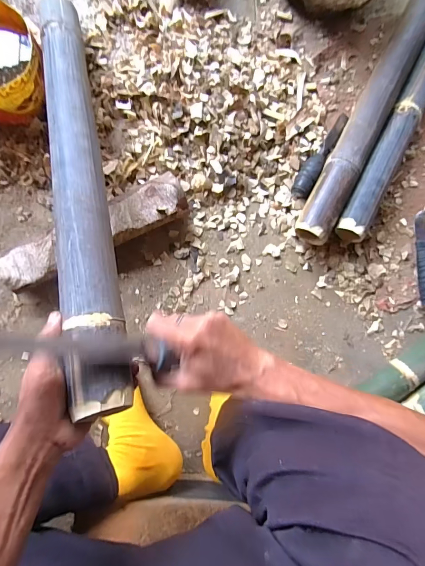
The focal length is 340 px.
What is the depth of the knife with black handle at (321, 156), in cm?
64.3
